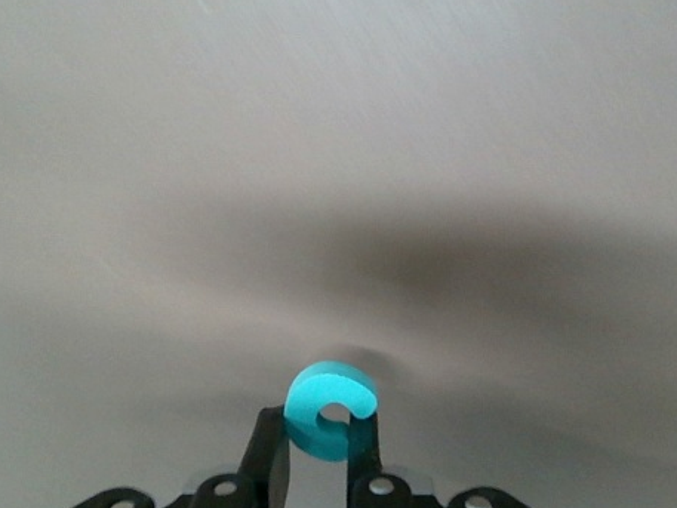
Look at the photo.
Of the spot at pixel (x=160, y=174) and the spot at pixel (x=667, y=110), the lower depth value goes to the spot at pixel (x=667, y=110).
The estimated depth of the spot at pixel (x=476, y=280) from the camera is 17.7 cm.
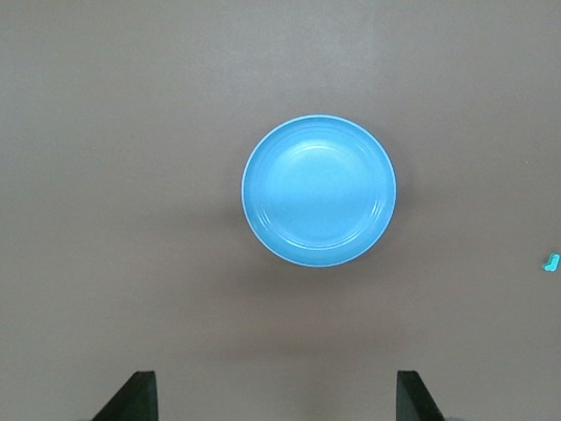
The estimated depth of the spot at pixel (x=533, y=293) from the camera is 55.6 cm.
